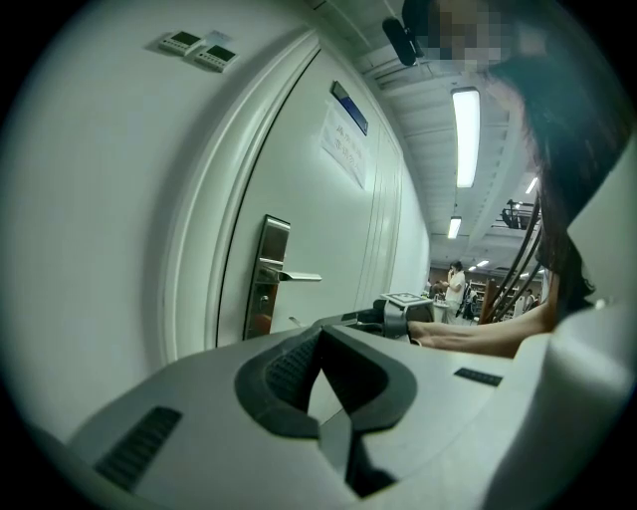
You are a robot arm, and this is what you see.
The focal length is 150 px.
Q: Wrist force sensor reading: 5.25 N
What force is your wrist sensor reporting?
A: 5.25 N
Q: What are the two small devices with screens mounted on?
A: They are mounted on the wall next to the door frame.
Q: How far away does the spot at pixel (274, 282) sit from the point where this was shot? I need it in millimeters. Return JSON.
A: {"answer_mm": 359}
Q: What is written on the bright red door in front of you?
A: The door isn't red; it's white or pale, and the writing on its sheet is too blurry to read.
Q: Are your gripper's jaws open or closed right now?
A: They look partly open.
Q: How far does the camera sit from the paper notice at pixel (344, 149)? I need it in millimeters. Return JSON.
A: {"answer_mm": 504}
